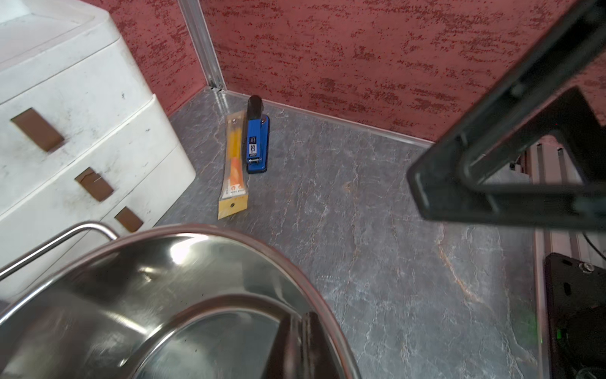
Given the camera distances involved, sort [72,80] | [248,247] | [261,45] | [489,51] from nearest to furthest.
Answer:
[248,247] < [72,80] < [489,51] < [261,45]

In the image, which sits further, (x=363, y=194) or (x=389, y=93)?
(x=389, y=93)

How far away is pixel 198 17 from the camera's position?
586 mm

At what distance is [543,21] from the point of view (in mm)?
348

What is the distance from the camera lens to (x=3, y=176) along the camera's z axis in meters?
0.239

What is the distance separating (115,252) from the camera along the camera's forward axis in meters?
0.203

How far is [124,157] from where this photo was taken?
1.101ft

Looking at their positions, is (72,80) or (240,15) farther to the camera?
(240,15)

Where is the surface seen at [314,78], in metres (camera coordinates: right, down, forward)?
(0.026, -0.236, 0.573)

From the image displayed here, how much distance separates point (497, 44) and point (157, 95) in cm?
66.4

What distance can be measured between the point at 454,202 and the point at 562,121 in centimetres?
11.1

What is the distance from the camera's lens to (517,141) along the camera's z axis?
0.135m

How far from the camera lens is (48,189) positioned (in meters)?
0.272

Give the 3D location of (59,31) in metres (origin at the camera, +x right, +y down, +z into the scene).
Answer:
(-0.289, -0.175, 0.294)

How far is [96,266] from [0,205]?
0.473ft

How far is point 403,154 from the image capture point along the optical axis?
46.8 cm

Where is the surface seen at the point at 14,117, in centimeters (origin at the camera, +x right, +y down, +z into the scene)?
(-26.9, -6.3, 23.3)

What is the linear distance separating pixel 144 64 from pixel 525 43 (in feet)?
2.260

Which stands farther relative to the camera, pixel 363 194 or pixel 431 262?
pixel 363 194

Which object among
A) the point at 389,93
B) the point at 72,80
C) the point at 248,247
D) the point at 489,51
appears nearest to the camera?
the point at 248,247

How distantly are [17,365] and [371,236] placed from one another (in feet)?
1.199

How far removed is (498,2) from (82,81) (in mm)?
537

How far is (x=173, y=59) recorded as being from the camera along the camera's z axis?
23.24 inches
